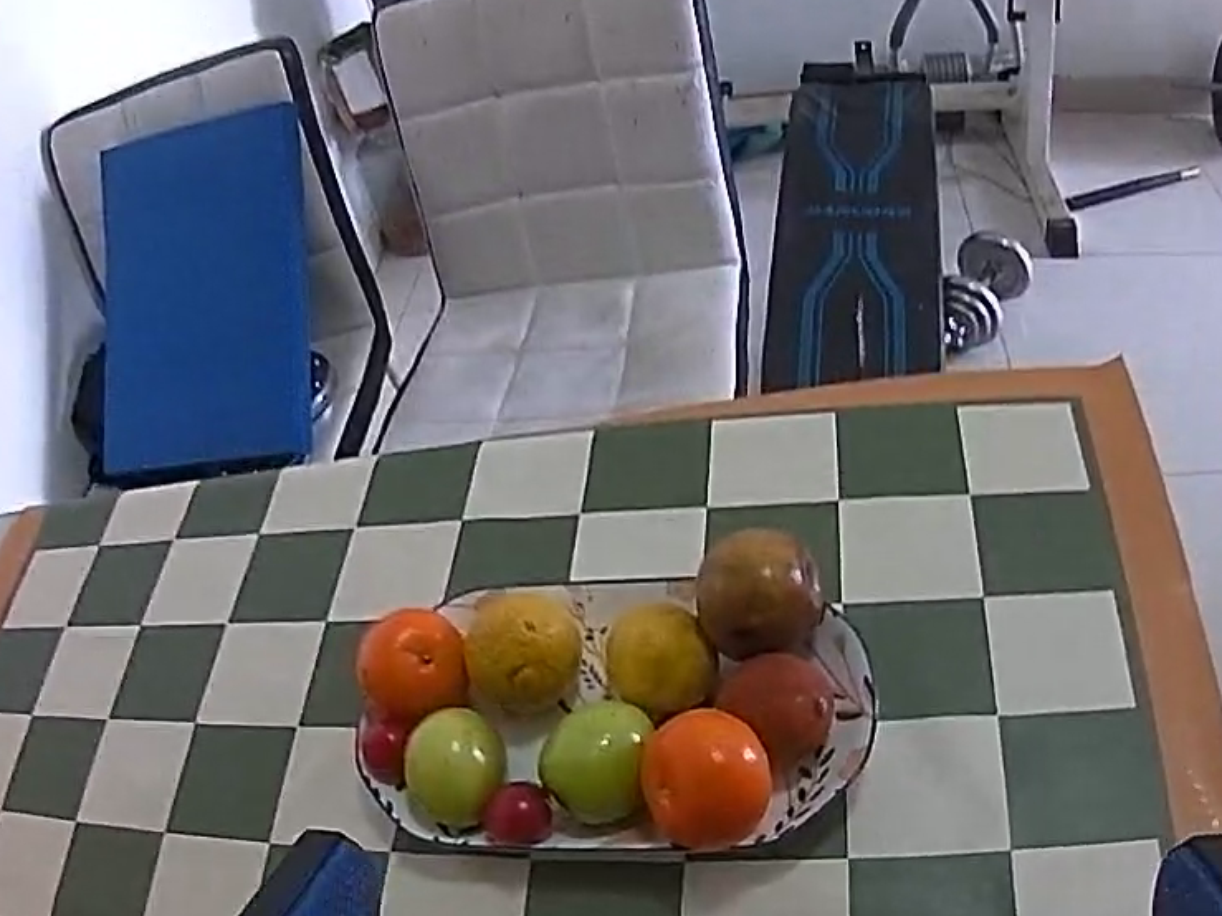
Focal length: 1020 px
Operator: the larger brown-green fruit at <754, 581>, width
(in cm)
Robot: 6.2 cm
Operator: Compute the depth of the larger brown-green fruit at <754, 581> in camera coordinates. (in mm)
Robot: 494 mm
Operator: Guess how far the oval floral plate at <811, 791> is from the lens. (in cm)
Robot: 48.7 cm
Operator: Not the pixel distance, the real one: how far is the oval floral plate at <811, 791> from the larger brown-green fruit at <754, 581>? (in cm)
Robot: 10.6 cm
